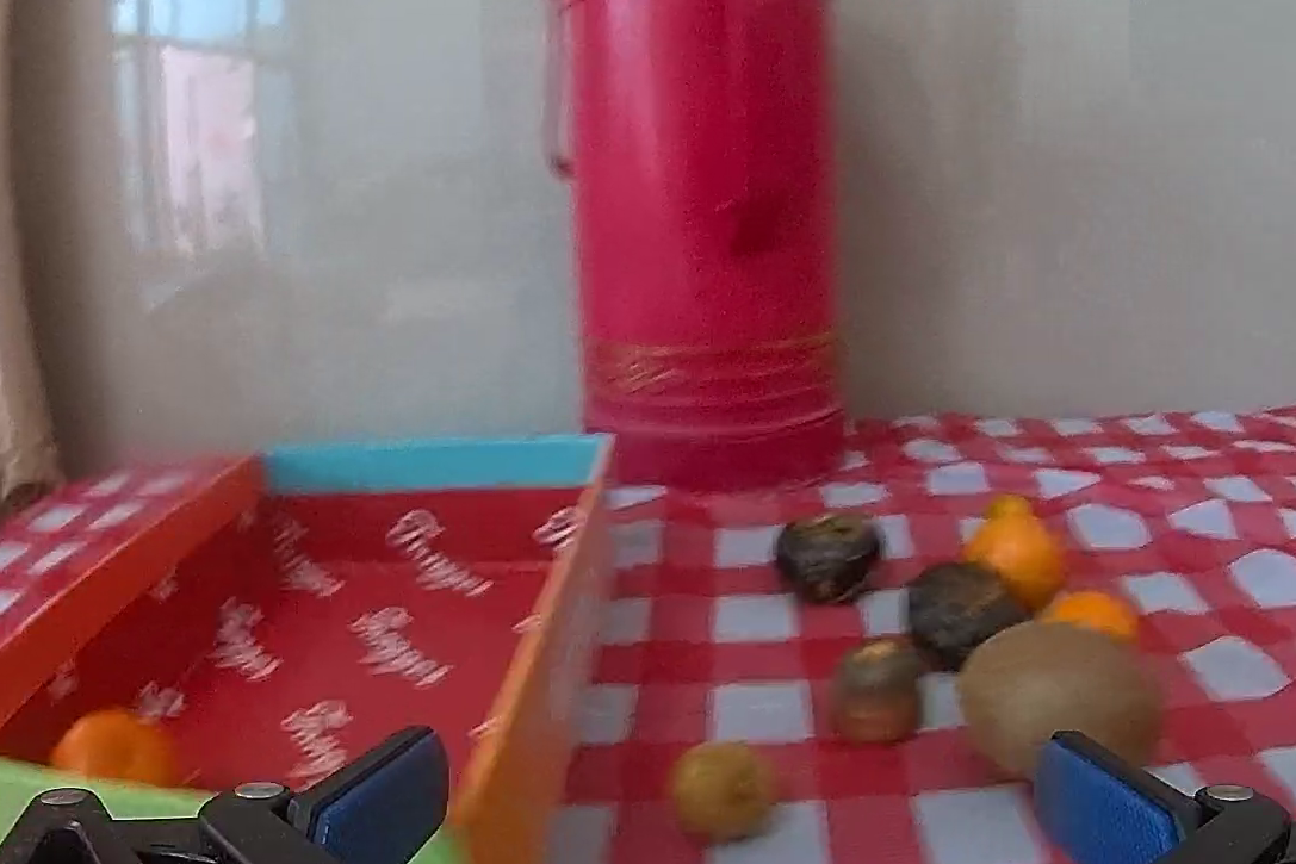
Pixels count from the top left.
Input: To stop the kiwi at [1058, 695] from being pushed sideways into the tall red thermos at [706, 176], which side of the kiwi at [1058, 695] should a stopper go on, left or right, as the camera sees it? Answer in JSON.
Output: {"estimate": "left"}
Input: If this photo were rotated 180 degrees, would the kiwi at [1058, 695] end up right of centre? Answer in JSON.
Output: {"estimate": "no"}
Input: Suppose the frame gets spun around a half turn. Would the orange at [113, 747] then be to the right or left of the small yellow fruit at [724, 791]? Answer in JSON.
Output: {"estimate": "right"}
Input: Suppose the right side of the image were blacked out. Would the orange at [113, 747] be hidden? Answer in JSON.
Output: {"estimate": "no"}
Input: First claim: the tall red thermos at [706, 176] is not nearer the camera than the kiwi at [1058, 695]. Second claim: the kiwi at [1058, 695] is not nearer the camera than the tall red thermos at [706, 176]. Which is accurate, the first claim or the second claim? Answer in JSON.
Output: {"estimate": "the first claim"}
